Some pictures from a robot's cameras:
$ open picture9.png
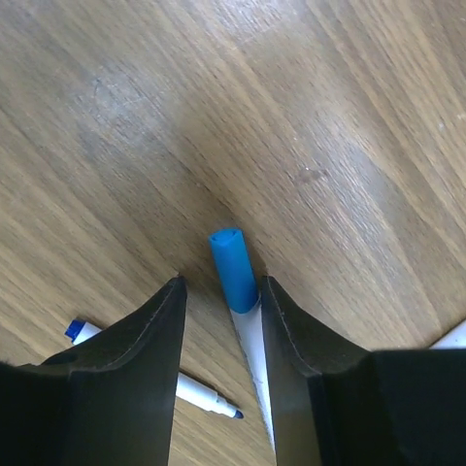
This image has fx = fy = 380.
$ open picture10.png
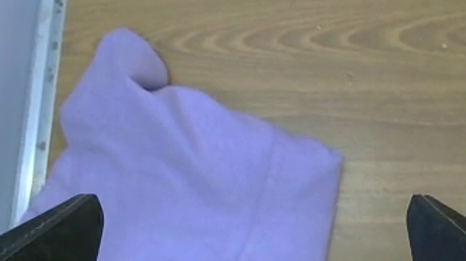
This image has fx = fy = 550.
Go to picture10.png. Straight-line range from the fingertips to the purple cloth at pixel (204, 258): 210 millimetres.
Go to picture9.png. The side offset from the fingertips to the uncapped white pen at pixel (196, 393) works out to 12 millimetres to the left.
